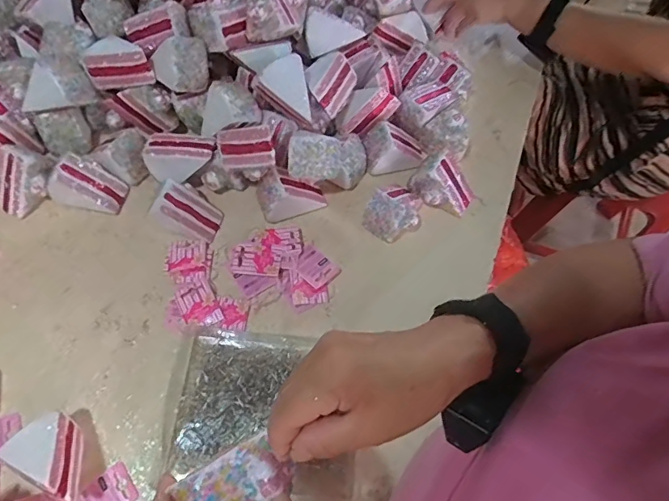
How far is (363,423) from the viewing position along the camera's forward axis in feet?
0.835

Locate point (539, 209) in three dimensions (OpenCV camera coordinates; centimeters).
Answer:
(59.9, -12.0, 135.8)

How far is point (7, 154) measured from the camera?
0.621 metres

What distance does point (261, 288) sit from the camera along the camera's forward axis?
612 millimetres

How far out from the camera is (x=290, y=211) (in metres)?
0.649

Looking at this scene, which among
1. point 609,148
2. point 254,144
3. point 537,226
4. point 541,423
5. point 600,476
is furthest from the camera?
point 537,226

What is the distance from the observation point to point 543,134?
1.124 metres

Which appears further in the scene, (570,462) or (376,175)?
(376,175)

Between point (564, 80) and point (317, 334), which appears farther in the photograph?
point (564, 80)

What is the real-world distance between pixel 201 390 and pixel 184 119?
38.6 centimetres

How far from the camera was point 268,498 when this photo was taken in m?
0.272

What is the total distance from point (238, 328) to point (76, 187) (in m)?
0.293

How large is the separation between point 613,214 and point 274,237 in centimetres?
192.5

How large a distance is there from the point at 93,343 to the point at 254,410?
220 mm

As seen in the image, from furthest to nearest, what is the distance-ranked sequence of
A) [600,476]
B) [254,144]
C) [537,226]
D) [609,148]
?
[537,226] > [609,148] > [254,144] > [600,476]

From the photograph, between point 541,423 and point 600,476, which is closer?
point 600,476

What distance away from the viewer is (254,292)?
609mm

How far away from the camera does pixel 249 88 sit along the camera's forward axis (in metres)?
0.667

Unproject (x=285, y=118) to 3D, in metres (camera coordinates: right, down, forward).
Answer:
(-0.070, -0.191, 0.669)

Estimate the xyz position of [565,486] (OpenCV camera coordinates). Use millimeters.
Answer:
(128, 131, 258)

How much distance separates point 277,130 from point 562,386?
19.40 inches

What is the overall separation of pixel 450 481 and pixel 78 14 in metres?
0.791

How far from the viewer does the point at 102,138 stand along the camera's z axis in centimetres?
71.8
